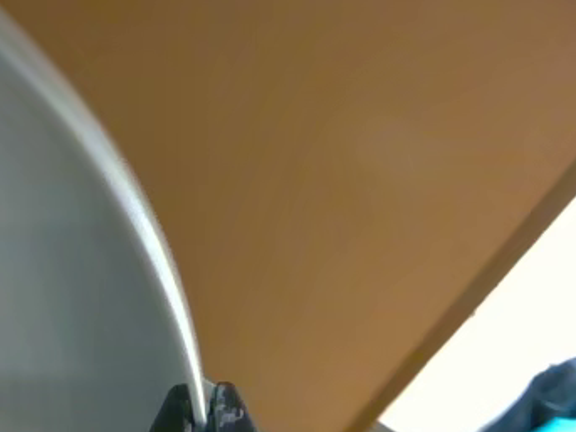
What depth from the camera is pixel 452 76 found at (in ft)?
2.219

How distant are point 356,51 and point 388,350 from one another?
0.404 meters

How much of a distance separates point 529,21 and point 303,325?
0.460 meters

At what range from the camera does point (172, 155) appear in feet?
2.152

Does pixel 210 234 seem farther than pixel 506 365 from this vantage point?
No

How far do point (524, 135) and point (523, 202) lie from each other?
86 mm

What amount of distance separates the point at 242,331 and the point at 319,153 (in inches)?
10.30

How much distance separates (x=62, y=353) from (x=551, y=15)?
71.1 cm

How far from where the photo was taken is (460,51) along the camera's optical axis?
66.8 centimetres

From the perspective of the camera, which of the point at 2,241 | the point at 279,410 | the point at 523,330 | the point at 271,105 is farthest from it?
the point at 523,330

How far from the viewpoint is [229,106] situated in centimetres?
64.8

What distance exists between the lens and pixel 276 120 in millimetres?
661

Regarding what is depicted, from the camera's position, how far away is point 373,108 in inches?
26.52

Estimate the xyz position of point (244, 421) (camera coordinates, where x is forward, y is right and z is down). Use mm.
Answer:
(77, -6, 29)

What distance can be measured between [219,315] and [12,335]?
2.077 feet

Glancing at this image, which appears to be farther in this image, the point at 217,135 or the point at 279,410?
the point at 279,410

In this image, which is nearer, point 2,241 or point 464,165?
point 2,241

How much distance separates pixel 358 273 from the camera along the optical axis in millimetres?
738

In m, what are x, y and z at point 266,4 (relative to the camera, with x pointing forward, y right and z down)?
(0.620, -0.026, -0.239)

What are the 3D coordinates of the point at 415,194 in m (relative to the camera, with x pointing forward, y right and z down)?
(0.715, 0.157, -0.027)

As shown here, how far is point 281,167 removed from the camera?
0.680m

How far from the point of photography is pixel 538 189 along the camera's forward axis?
0.736 m

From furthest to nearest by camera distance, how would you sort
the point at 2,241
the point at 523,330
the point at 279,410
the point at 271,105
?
1. the point at 523,330
2. the point at 279,410
3. the point at 271,105
4. the point at 2,241
